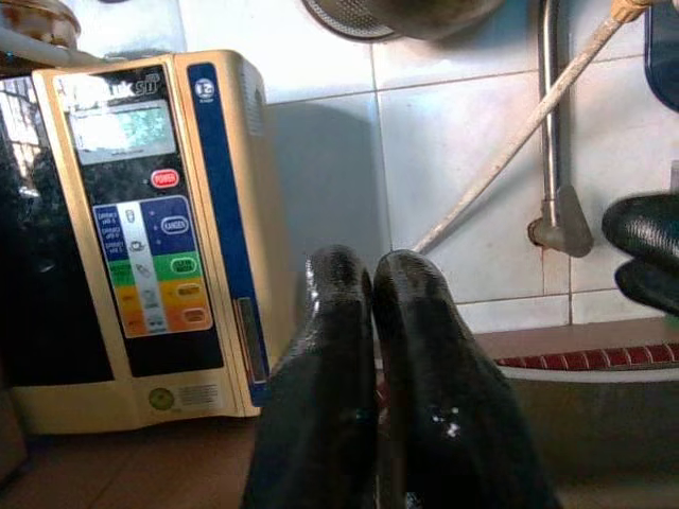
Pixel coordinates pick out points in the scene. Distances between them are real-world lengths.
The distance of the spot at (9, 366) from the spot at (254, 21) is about 0.388 m.
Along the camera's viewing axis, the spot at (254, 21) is 0.448 m out.
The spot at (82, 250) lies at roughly 0.309 m from the camera.
